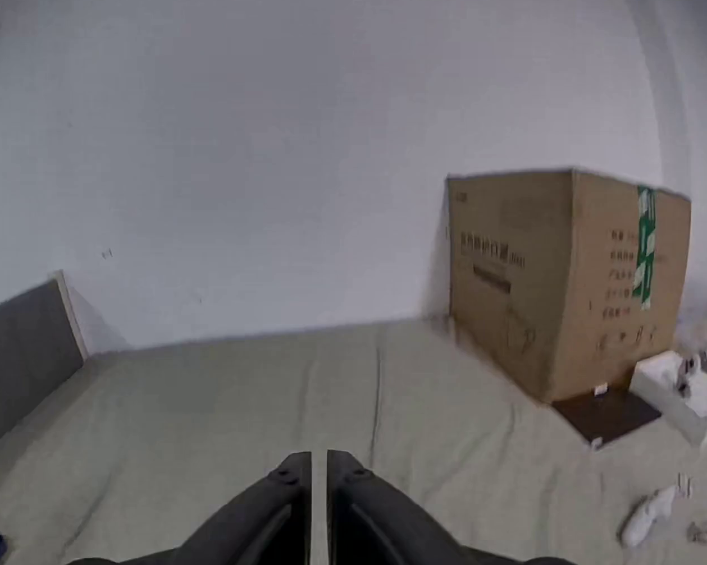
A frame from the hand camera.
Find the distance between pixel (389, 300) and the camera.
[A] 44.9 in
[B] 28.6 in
A
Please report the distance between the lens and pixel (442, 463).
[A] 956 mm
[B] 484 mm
B
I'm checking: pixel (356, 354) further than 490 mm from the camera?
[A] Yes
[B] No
A
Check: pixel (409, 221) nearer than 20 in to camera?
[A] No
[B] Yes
A
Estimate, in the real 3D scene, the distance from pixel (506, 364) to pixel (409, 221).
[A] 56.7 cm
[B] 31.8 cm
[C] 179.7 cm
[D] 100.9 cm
A
